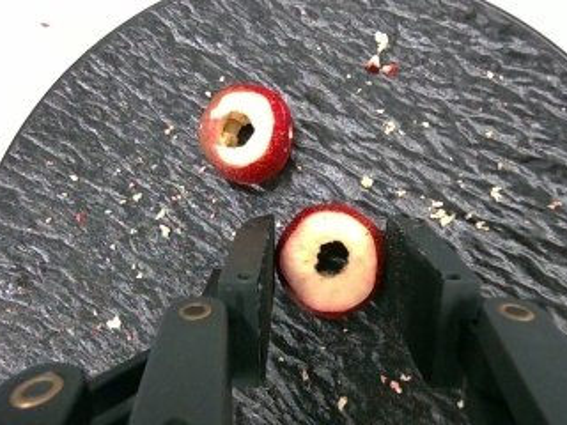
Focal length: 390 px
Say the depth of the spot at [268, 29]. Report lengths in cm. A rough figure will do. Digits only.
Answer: 12
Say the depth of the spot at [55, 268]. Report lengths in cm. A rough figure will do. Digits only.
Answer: 13
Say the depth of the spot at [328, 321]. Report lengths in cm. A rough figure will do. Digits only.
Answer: 12
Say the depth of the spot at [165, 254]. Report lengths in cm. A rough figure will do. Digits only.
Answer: 13
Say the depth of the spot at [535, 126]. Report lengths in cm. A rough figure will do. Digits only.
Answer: 10
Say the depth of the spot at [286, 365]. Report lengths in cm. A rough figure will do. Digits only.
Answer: 12
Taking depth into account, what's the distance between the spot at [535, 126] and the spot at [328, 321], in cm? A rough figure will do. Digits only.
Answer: 8
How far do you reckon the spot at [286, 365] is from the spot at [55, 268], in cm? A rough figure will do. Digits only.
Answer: 8
